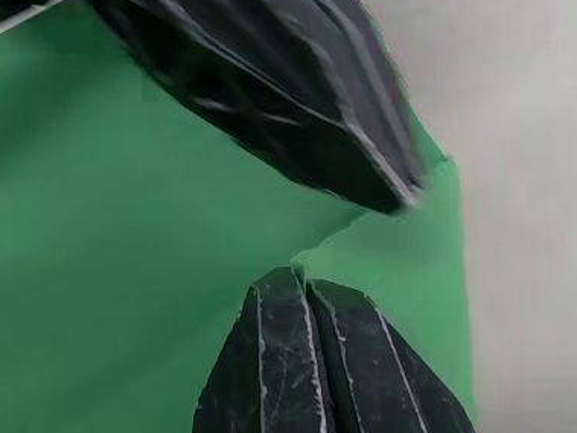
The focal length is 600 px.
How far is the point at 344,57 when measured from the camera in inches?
3.54

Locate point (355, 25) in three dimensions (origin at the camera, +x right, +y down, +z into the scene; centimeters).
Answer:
(1.0, -2.9, 9.1)

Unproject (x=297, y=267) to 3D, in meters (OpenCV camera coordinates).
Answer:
(0.001, 0.008, 0.098)

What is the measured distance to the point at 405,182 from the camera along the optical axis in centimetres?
8.6

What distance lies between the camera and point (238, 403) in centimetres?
6.4

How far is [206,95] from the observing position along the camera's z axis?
96 millimetres

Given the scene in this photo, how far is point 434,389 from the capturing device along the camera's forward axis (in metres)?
0.069

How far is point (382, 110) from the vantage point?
0.296ft

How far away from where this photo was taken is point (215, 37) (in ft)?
0.289

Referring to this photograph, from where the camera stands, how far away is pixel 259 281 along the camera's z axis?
0.094 meters

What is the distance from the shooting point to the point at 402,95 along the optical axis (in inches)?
3.71

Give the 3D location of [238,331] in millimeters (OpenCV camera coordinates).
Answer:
(-7, 15, 78)

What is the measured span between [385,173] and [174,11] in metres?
0.039
